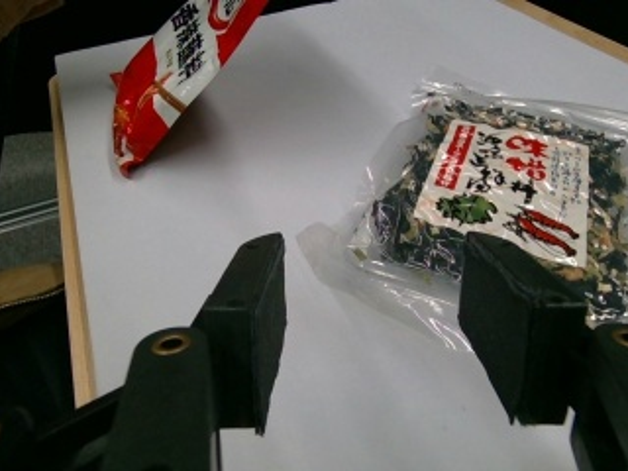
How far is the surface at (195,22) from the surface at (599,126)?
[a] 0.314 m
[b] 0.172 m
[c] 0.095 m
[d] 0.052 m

a

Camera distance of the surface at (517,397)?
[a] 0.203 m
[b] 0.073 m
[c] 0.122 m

b

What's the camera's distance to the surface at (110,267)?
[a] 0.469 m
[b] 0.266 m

b

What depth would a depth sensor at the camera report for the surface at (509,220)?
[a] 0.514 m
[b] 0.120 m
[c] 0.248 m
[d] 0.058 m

c

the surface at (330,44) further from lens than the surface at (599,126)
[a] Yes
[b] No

a

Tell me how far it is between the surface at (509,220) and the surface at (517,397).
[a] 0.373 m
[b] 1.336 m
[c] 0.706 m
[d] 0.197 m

d

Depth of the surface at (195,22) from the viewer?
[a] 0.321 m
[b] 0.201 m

a

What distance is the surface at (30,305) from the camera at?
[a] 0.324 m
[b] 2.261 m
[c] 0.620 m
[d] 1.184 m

a

